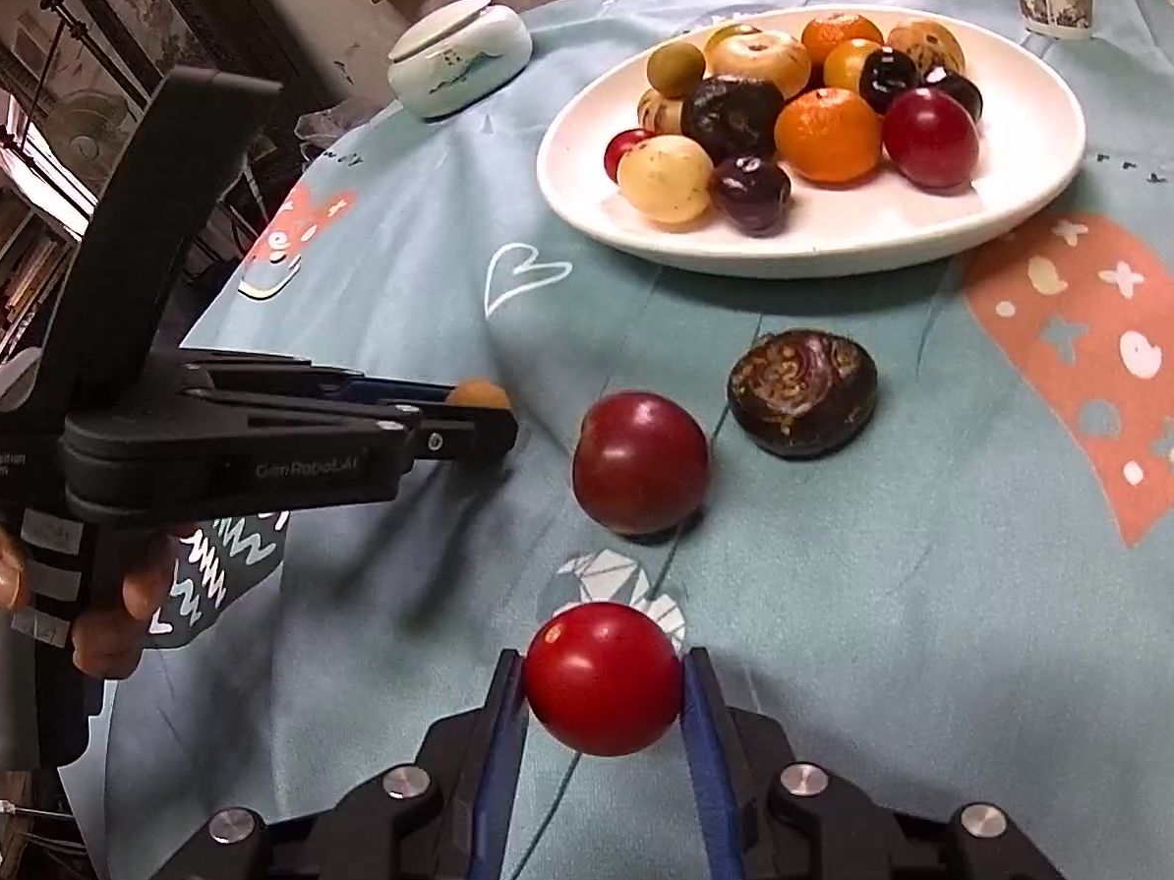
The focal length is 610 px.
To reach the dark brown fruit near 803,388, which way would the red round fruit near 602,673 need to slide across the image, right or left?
right
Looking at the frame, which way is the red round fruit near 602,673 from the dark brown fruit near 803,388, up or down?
down
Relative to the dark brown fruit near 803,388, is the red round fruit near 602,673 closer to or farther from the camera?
closer
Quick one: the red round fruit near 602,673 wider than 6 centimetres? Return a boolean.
false
